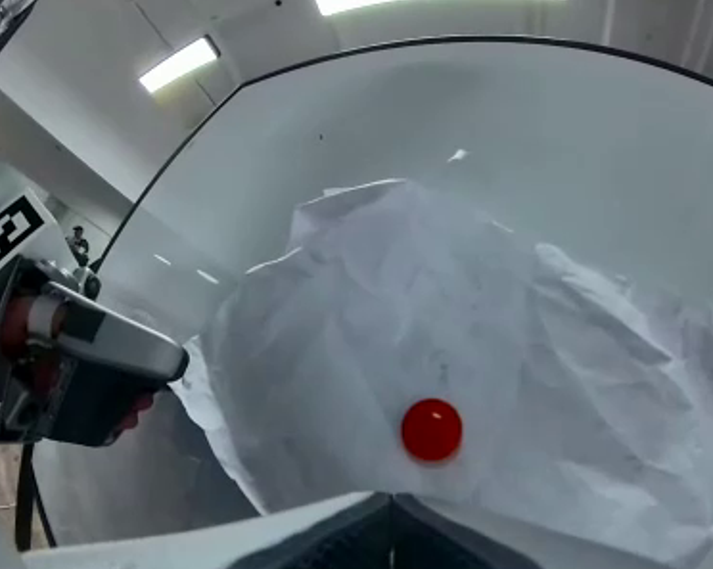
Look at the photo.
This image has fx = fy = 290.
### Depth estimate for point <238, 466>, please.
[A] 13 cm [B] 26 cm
[A]

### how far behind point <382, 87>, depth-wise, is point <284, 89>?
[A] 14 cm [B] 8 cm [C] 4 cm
[A]

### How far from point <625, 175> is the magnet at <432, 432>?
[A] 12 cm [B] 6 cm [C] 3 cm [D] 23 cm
[D]

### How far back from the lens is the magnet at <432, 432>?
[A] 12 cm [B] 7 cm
[A]

